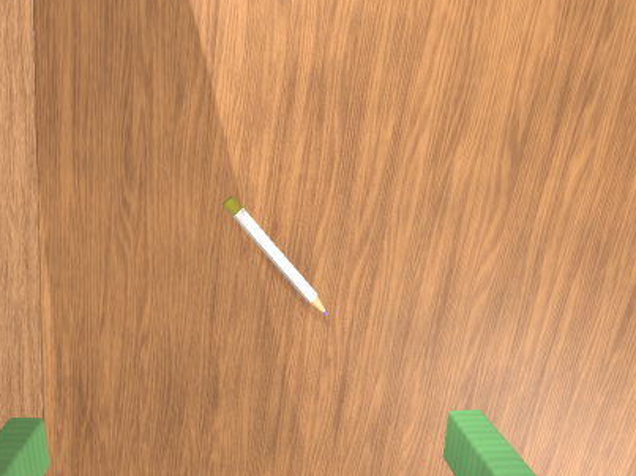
Aligning the claw with point (305, 51) in the gripper's frame takes 4.5 cm right and 13.2 cm up.
The lateral move that lines the hand up with the pencil near (273, 252) is 2.2 cm right.
The end effector reaches point (595, 207) with its fingertips after moving 28.5 cm right, 1.7 cm up and 27.9 cm forward.
Aligning the TCP with point (52, 300) requires a shift to the left.
